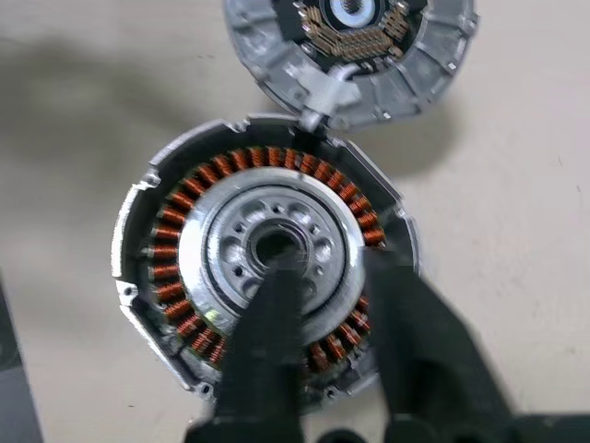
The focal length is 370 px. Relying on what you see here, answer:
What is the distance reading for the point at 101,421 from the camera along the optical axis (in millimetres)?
114

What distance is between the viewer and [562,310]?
160 mm

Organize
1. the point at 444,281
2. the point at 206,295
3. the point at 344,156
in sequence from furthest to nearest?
the point at 444,281
the point at 344,156
the point at 206,295

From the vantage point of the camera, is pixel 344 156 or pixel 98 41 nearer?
pixel 344 156

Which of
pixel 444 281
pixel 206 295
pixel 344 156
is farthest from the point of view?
pixel 444 281

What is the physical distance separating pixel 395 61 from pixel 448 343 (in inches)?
3.91

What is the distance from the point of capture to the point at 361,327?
106 millimetres

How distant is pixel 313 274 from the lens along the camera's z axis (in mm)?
106

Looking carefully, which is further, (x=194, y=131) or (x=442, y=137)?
(x=442, y=137)

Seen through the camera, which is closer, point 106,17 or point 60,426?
point 60,426

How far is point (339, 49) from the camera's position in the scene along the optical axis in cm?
12.3

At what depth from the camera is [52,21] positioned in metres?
0.15

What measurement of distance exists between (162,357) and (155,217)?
0.04 meters

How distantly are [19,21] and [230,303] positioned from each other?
15.1cm

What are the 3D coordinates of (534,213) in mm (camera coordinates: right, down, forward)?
(117, -4, 173)

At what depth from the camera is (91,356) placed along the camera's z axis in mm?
119

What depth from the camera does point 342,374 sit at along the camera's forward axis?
103mm

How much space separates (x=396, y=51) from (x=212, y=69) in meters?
0.08

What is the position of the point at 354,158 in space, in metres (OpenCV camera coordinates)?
(0.021, -0.021, 0.121)

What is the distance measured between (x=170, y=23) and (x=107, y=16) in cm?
2.6

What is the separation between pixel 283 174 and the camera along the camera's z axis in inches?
4.38

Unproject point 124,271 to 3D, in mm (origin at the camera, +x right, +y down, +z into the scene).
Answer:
(-45, 14, 100)

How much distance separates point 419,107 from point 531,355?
0.370ft
